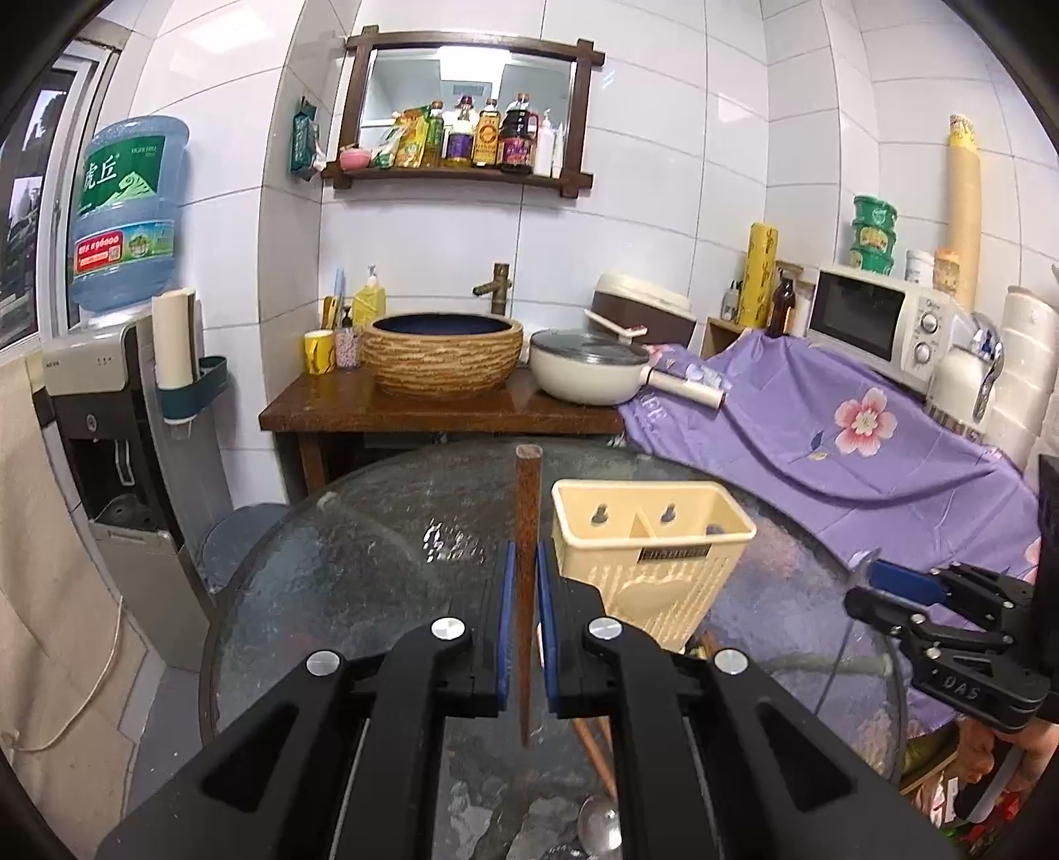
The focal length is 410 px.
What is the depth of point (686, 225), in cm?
114.0
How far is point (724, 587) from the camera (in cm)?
41.8
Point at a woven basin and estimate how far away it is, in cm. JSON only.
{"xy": [414, 353], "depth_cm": 77.1}
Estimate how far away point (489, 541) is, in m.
0.470
